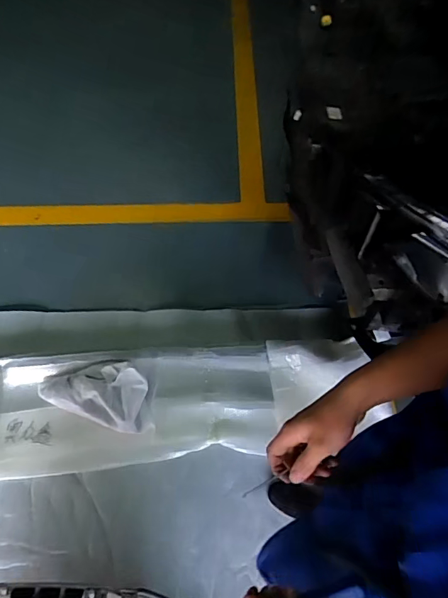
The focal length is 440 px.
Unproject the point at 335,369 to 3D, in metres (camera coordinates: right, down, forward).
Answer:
(0.385, 0.242, 1.518)

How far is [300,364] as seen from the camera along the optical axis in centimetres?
153.1

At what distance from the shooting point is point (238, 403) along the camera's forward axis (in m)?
1.501

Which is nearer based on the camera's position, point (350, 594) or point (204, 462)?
point (350, 594)

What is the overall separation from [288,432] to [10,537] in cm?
118.9

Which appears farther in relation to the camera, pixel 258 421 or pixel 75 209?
pixel 75 209

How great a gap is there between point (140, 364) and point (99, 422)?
0.230m

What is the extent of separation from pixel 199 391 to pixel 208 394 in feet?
0.145

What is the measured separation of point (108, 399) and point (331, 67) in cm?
114.7

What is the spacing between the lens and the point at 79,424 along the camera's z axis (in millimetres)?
1482

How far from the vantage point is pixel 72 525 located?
4.383 feet

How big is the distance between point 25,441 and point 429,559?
1.368 metres

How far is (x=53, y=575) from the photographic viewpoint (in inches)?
49.89

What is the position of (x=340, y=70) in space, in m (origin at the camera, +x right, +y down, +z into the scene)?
(0.290, -0.571, 1.101)

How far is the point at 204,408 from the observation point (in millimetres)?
1500

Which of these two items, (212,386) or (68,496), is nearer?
(68,496)

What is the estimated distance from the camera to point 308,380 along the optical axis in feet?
5.007

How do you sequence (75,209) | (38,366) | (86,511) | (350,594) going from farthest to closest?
(75,209), (38,366), (86,511), (350,594)

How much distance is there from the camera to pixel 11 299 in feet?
6.751

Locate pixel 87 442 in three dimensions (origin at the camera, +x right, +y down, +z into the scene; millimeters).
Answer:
(-452, 473, 1456)

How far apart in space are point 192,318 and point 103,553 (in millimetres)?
835

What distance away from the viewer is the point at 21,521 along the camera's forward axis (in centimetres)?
133.4

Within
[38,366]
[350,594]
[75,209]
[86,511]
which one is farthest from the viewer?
[75,209]
